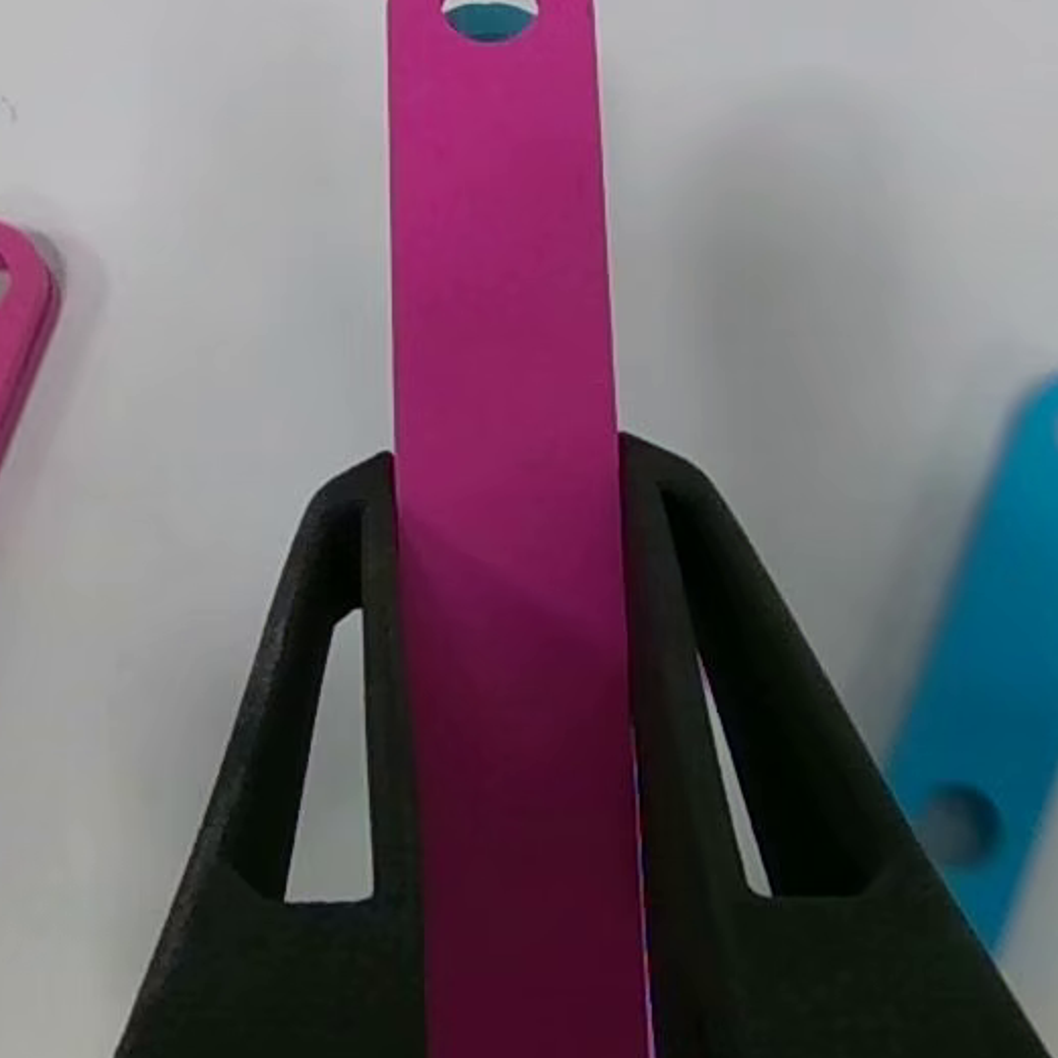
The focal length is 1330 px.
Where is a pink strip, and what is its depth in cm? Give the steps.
Location: (504, 413)
Opposite edges: (400, 532), (623, 519)
Size in pixels = √((623 − 400)² + (532 − 519)²) = 223 px
True size ≈ 2.0 cm
Distance = focal length × true size / size in pixels = 1330 × 2.0 / 223 = 11.9 cm
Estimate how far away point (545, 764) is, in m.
0.12
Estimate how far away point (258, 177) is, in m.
0.18
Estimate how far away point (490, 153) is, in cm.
12.4
